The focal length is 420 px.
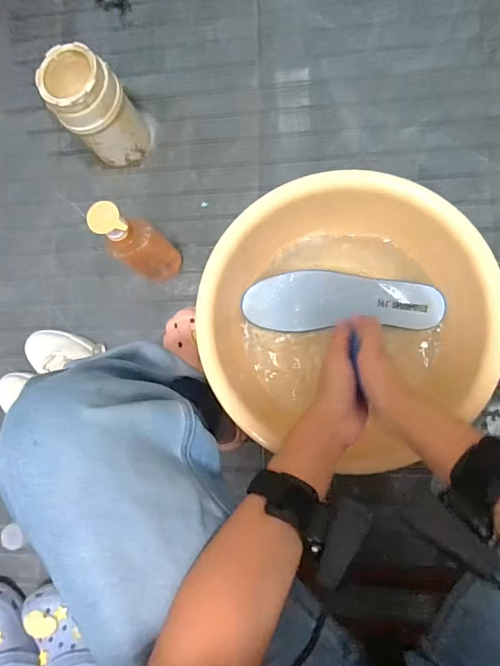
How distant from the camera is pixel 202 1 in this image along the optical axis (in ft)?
2.657

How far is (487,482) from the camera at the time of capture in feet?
1.009

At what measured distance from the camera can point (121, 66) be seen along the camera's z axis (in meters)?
0.794

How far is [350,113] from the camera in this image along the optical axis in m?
0.750

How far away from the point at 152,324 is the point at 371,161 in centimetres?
48.2

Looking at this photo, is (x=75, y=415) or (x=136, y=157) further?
(x=136, y=157)

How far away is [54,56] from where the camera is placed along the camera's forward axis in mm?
636

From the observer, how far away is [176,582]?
0.306 m

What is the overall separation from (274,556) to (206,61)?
0.834 m

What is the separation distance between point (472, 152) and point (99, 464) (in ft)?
2.469

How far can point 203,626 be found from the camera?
0.900 ft

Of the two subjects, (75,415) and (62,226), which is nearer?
(75,415)

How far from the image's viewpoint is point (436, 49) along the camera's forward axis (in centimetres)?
74.3

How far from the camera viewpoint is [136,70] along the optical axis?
79.3 centimetres

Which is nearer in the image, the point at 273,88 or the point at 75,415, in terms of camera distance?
the point at 75,415

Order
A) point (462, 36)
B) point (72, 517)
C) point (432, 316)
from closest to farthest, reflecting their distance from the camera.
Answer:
point (72, 517) < point (432, 316) < point (462, 36)

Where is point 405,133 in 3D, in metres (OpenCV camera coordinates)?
(0.270, -0.347, 0.735)

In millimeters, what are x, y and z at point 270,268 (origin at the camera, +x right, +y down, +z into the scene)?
(27, -84, 548)

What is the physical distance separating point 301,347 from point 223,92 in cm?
53.0

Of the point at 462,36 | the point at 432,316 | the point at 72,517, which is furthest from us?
the point at 462,36

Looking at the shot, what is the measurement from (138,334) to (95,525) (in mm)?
519

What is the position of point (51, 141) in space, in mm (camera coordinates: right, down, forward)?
(-378, -366, 809)

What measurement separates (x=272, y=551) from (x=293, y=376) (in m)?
0.262
